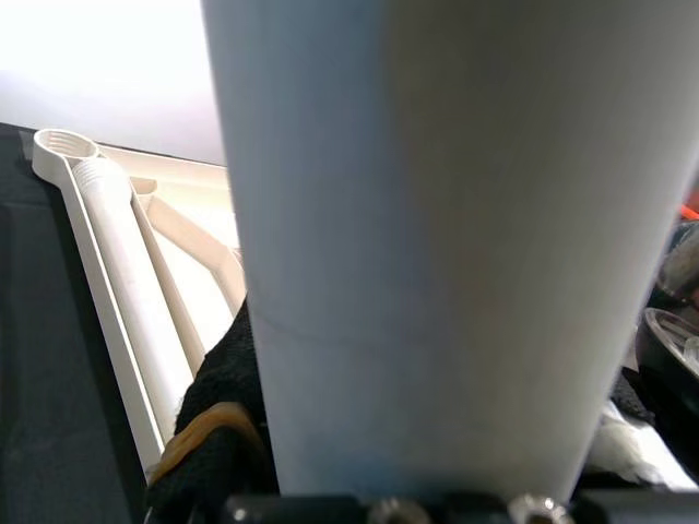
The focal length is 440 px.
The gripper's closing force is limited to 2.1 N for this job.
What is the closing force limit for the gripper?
The closing force limit is 2.1 N.
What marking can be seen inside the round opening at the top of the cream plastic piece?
It has ridges running around the inside, like a screw thread.
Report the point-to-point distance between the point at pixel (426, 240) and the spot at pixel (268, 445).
45 mm
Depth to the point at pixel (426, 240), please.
48 mm
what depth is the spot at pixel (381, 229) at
48 mm
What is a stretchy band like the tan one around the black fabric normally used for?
A band like that is normally used to hold things together or keep something in place.
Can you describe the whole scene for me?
A large, smooth grey surface fills the middle of the view and blocks much of what is behind it. To the left are cream plastic parts on a dark surface, with black fabric and a tan band below them. Part of a dark round object and some clear and white items show at the right edge.
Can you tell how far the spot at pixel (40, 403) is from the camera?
254 mm
